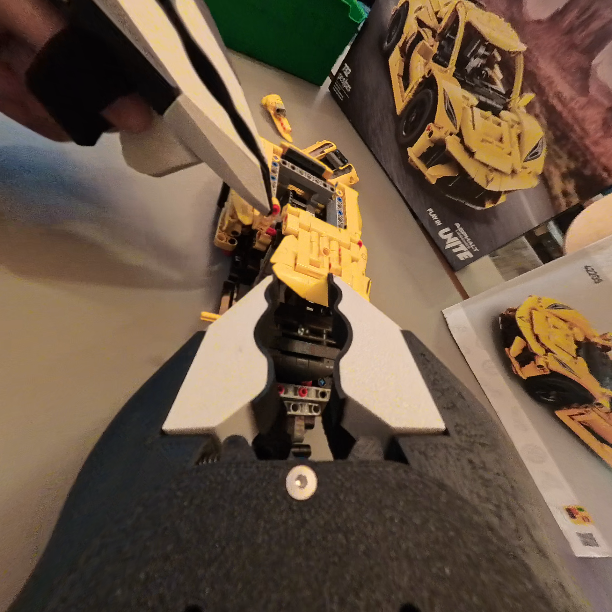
The range from the camera to the yellow roof panel @ (318, 252) is 0.160 meters.
The offset in depth of pixel (205, 342) relative to pixel (213, 450) is 0.026 meters.
The estimated depth of pixel (312, 317) from the camera is 0.160 meters.
